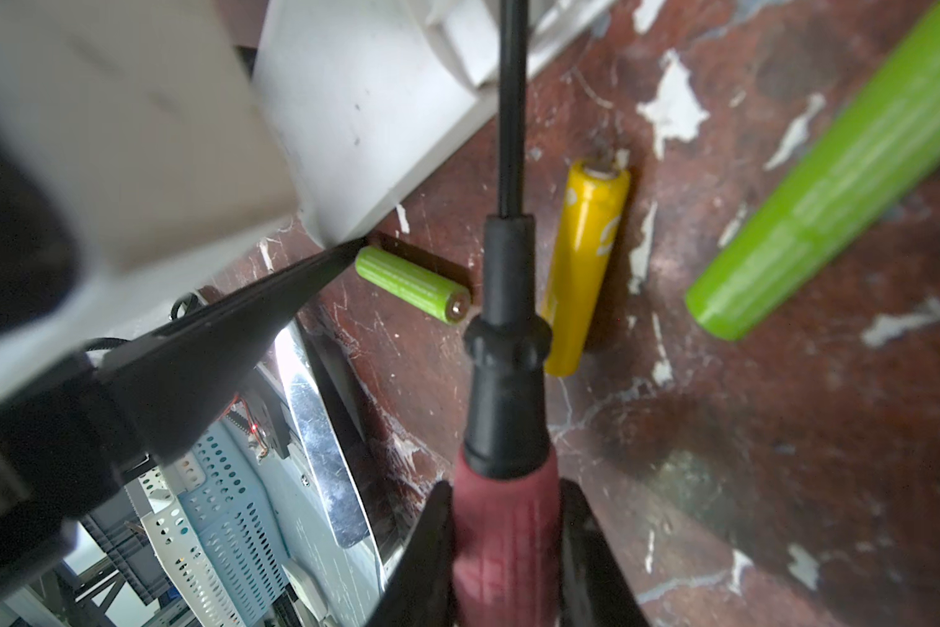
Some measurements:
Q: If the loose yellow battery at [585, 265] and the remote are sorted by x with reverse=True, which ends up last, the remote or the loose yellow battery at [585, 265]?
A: The remote.
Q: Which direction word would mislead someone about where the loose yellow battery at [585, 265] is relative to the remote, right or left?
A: Left.
